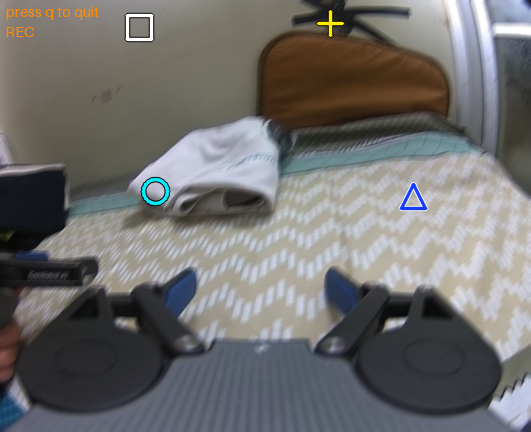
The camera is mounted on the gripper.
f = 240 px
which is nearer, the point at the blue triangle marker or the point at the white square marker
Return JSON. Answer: {"estimate": "point at the blue triangle marker"}
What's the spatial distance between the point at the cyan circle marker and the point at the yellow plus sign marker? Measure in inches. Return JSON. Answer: {"estimate_in": 15.5}
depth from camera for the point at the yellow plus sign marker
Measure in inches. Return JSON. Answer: {"estimate_in": 12.6}
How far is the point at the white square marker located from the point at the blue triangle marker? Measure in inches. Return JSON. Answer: {"estimate_in": 21.5}
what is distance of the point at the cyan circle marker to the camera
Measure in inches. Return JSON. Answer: {"estimate_in": 11.1}
